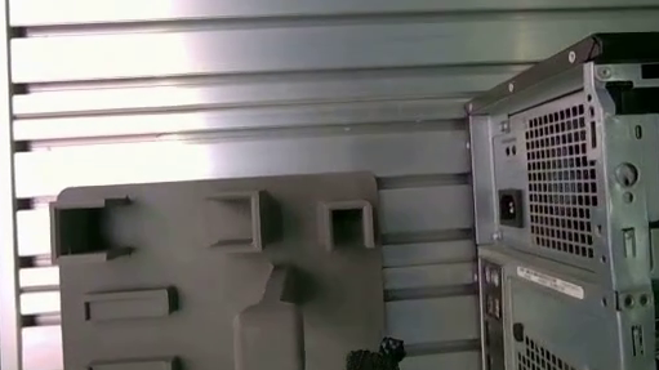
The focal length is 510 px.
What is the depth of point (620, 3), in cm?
38.2
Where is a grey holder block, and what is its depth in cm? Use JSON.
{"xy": [268, 331], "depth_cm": 21.2}
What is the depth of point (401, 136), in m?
0.366
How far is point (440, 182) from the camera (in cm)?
36.8
